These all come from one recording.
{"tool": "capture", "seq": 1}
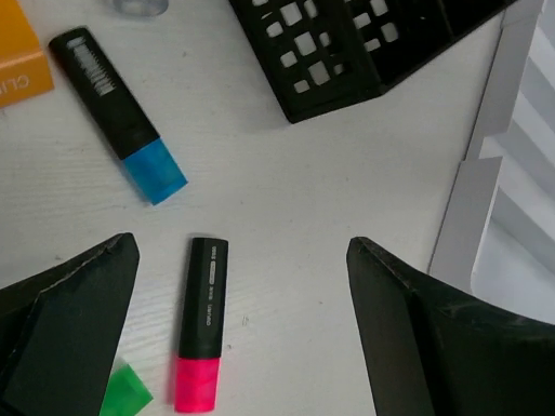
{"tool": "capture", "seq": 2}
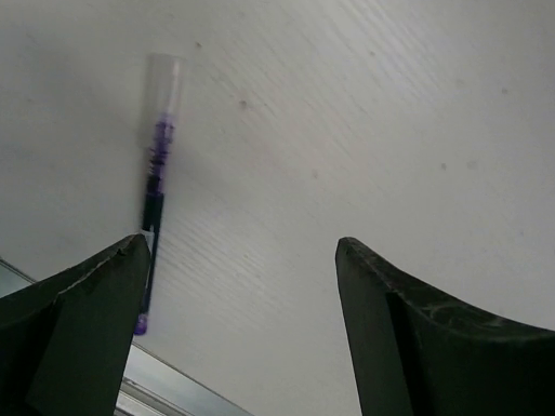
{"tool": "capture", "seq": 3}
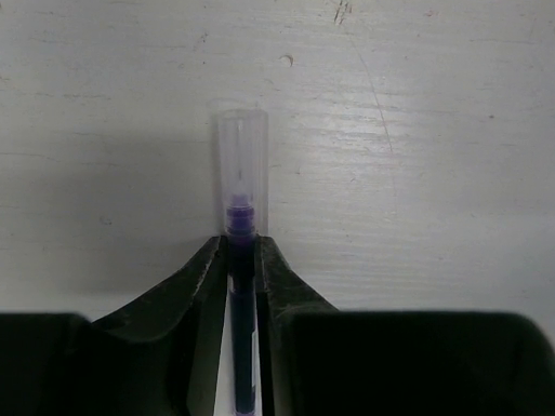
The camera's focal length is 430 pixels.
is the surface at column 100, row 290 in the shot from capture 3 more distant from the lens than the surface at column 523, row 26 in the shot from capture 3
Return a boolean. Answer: True
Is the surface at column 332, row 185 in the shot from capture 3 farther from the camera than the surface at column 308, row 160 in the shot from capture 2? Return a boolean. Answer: False
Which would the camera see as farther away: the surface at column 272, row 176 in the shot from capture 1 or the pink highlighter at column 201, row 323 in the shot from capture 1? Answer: The surface at column 272, row 176 in the shot from capture 1.
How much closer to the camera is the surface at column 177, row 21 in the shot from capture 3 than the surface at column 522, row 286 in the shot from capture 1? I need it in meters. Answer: 0.370 m.
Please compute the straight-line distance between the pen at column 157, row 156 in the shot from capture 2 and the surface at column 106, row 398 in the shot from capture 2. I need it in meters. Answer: 0.116 m.
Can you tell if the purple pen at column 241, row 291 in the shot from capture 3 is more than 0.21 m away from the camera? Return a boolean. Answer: False
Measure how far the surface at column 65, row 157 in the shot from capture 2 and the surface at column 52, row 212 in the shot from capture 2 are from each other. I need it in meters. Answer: 0.027 m.
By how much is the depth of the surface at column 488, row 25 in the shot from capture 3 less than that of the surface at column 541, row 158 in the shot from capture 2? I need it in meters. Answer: 0.136 m.
